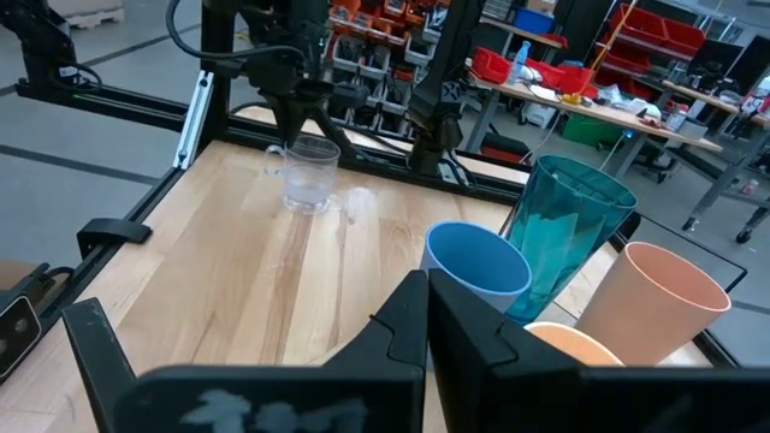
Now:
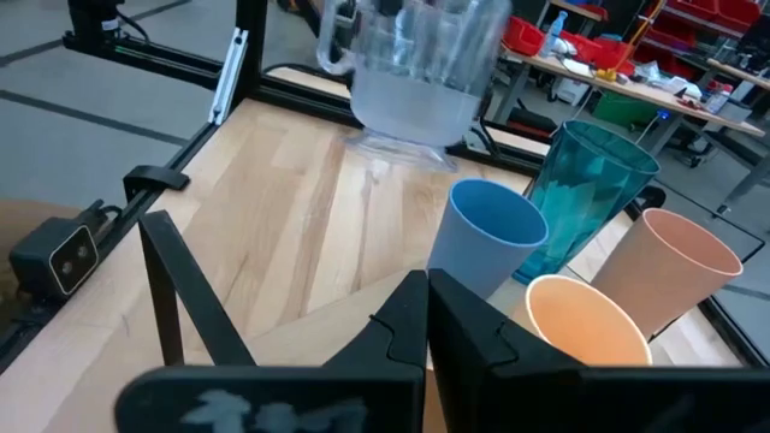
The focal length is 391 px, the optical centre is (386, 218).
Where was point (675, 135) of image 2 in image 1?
[641, 152]
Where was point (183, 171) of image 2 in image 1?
[144, 222]
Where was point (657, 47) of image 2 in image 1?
[616, 71]
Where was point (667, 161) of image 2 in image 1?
[635, 178]
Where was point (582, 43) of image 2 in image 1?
[547, 70]
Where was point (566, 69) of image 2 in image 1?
[533, 94]
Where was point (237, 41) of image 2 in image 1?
[202, 83]
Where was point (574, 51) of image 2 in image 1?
[539, 77]
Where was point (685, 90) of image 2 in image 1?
[645, 111]
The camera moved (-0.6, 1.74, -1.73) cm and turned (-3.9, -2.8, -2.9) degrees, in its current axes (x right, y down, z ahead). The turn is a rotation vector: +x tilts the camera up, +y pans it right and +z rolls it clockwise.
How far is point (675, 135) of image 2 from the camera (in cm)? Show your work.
Same point in image 1: (641, 152)
Lens distortion: small
Corrected for the turn = (641, 152) rotated by (3.9, 2.8, 2.9) degrees = (677, 136)
Shift in x = 677 - 675 = 2 px, too small to triangulate
Estimated depth ≈ 400.9 cm
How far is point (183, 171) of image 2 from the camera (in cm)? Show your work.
Same point in image 1: (144, 222)
Lens distortion: small
Corrected for the turn = (144, 222) rotated by (3.9, 2.8, 2.9) degrees = (170, 184)
Shift in x = 170 - 183 = -13 px
Pixels from centre = 170 - 386 = -216 px
Depth = (focal length × move right - pixels from centre × move ahead) / shift = (391 × (-0.6) - (-216) × (-1.73)) / (-13) = (-234.6 - 373.68) / (-13) = -608.28 / (-13) = 46.8 cm
